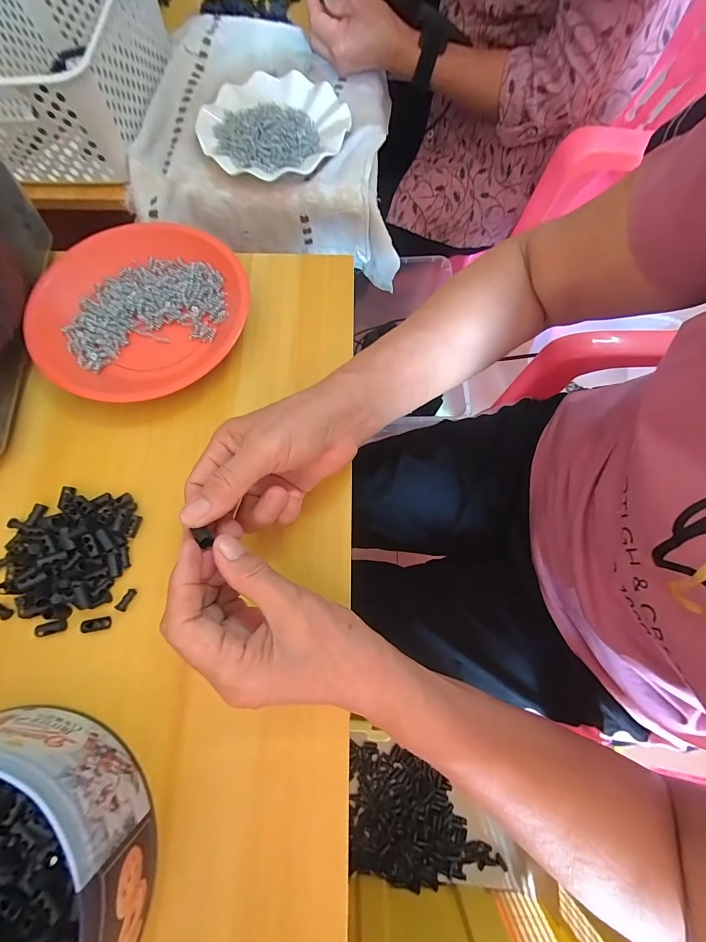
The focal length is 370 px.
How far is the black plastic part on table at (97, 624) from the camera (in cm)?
27.4
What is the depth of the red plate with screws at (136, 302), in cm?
35.5
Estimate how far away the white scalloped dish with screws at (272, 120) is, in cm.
47.3
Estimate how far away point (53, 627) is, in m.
0.270
